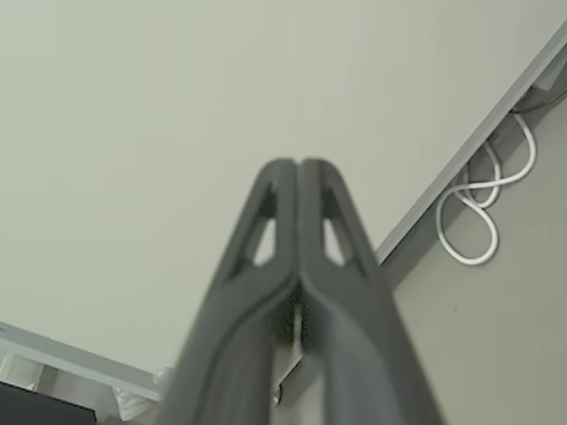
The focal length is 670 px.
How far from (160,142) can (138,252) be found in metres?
0.178

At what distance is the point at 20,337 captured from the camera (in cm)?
99.0

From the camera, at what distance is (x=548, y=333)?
2.302 feet

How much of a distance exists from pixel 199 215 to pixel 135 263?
0.394ft

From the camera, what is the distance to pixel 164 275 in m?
0.936

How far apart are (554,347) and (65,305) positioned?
0.649 m

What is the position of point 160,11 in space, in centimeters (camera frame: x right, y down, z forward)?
(-13.5, -22.0, 70.6)

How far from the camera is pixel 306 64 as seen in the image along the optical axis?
0.753 metres

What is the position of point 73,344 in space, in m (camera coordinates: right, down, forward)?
(-0.311, 0.193, 1.009)

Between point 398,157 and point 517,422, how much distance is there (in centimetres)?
33.5

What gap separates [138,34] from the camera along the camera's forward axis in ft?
2.363

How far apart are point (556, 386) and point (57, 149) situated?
0.618 meters

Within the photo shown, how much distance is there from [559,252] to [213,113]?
16.80 inches

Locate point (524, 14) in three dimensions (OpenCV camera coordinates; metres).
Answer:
(0.276, -0.228, 0.729)

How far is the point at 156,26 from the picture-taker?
715mm

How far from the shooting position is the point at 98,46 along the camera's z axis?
726 millimetres

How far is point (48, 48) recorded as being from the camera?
725mm

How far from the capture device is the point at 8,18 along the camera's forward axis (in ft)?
2.303
